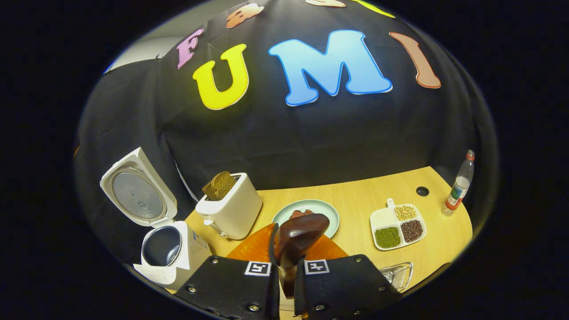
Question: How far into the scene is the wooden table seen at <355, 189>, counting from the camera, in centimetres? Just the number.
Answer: 44.7

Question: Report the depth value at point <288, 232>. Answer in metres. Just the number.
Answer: 0.071

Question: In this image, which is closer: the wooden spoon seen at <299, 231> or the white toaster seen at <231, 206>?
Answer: wooden spoon

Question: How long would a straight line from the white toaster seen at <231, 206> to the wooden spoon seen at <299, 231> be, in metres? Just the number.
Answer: 0.335

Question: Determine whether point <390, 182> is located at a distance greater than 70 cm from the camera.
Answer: Nope

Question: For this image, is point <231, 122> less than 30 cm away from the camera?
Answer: Nope

